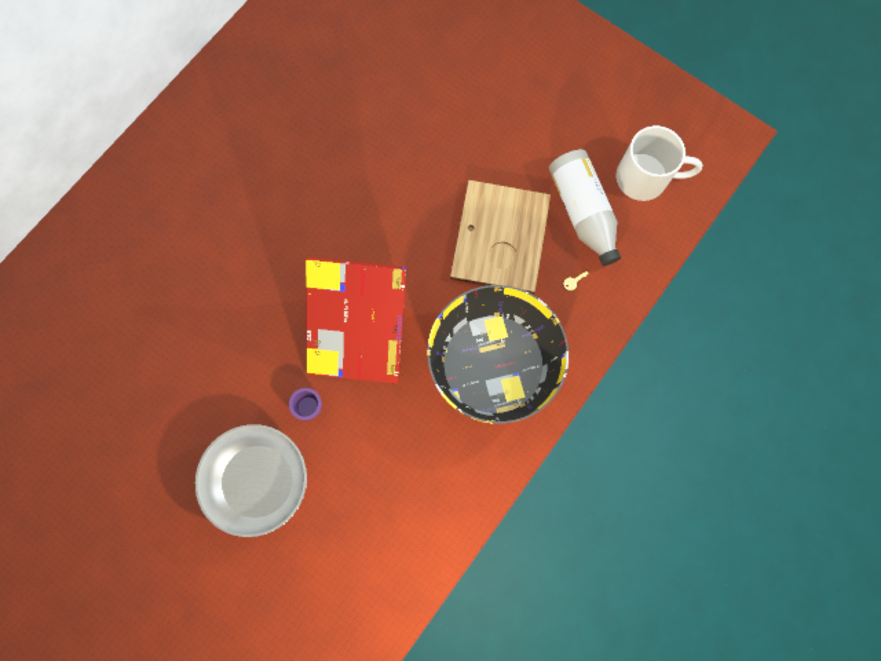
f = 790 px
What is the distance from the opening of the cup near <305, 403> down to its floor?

Roughly 2.9 cm.

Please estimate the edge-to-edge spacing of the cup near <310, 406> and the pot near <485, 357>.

Roughly 16.1 cm.

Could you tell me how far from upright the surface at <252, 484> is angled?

Roughly 90°.

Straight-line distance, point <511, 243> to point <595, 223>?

Roughly 12.7 cm.

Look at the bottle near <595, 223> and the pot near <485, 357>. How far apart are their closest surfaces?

Roughly 12.6 cm.

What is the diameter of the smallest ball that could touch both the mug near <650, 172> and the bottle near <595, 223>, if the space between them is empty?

Roughly 3.9 cm.

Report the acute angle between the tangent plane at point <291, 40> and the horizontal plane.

Roughly 0°.

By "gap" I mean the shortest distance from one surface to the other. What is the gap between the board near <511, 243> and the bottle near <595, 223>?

Roughly 1.3 cm.

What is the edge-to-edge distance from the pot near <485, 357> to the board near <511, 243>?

Roughly 3.6 cm.

